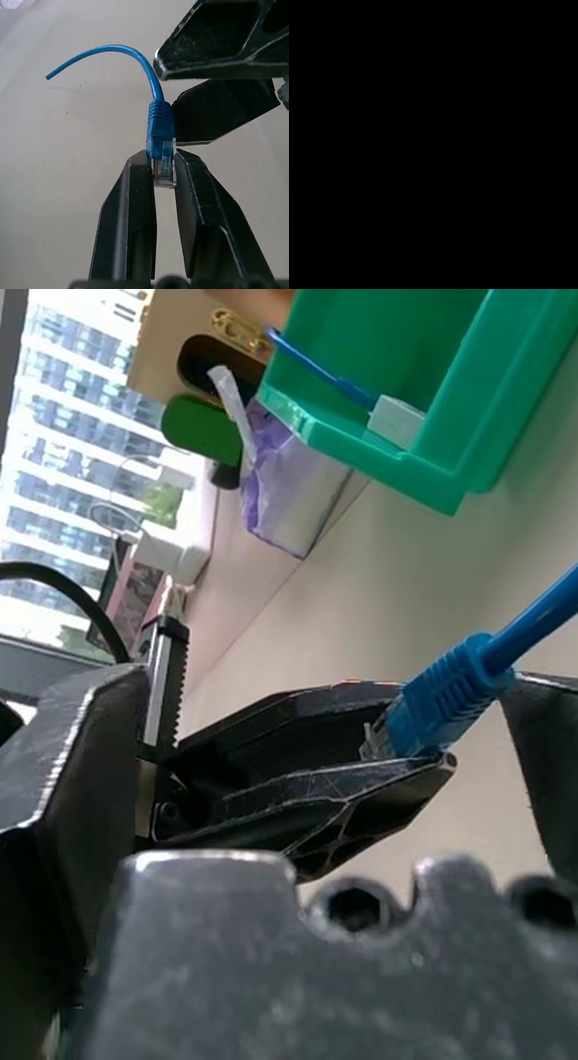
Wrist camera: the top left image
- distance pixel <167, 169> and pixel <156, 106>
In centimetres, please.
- 3.8 centimetres
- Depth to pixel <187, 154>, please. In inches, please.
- 3.6 inches
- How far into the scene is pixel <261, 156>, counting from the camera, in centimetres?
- 21.2 centimetres
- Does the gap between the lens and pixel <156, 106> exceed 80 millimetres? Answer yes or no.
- yes
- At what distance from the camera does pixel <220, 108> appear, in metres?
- 0.120 metres
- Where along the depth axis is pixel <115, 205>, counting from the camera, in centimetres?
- 6.8 centimetres
